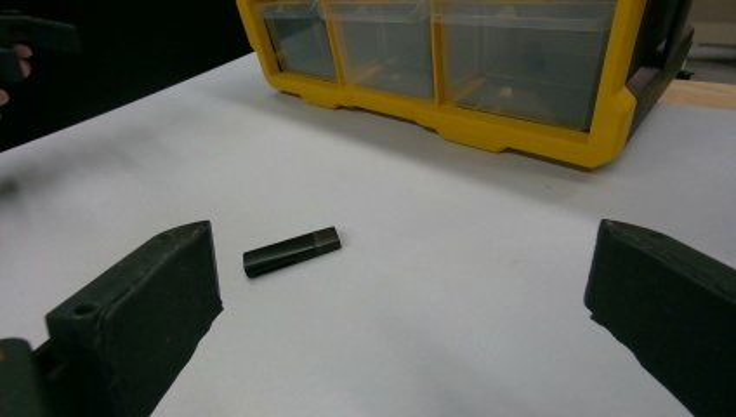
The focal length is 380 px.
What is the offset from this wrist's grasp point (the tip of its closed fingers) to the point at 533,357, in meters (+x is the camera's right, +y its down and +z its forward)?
(0.063, 0.057, 0.049)

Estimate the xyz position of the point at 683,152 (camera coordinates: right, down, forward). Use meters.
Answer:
(0.210, -0.037, 0.249)

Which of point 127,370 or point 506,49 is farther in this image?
point 506,49

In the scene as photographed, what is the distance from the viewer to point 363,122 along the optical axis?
0.367 metres

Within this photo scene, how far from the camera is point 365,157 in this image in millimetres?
316

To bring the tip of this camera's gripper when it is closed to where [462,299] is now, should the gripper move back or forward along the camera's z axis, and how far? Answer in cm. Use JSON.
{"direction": "forward", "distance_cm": 7.8}

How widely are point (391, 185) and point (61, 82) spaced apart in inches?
22.90

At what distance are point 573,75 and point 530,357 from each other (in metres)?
0.171

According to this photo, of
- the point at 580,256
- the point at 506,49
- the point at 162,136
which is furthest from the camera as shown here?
the point at 162,136

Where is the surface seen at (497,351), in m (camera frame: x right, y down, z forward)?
(0.057, 0.063, 0.166)

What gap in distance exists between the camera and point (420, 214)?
0.248m

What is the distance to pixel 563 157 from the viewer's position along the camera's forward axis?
24.8 cm

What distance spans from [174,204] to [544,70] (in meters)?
0.295

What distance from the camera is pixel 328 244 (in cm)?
23.1

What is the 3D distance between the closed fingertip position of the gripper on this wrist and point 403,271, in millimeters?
104

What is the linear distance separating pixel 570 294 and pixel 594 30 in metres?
0.139

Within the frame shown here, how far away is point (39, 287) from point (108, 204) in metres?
0.093

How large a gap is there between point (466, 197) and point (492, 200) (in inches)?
0.67

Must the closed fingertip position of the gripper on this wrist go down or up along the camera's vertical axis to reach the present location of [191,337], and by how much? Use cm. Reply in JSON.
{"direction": "down", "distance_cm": 2.1}

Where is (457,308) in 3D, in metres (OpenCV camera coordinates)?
(0.045, 0.050, 0.187)

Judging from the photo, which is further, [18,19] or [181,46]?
[181,46]

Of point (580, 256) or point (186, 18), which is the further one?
point (186, 18)

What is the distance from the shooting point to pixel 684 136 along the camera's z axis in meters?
0.262

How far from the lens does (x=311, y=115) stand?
40.2cm

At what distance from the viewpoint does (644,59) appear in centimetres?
23.3

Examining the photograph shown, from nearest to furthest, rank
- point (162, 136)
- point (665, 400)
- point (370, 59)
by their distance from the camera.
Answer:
1. point (665, 400)
2. point (370, 59)
3. point (162, 136)

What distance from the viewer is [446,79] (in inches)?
11.65
